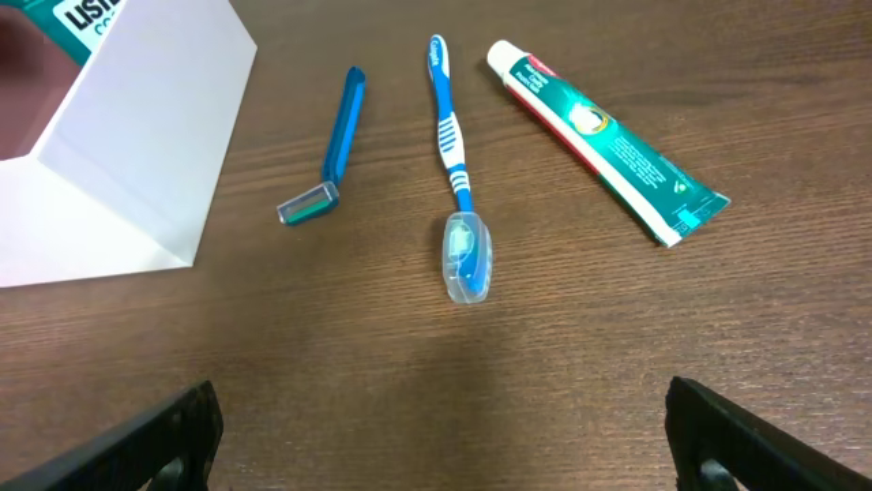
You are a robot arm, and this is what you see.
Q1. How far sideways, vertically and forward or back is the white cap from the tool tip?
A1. 4 cm to the right, then 6 cm up, then 19 cm forward

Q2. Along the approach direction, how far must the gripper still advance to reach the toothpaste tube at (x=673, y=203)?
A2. about 11 cm

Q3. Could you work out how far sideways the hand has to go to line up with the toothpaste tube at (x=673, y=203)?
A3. 10 cm to the right

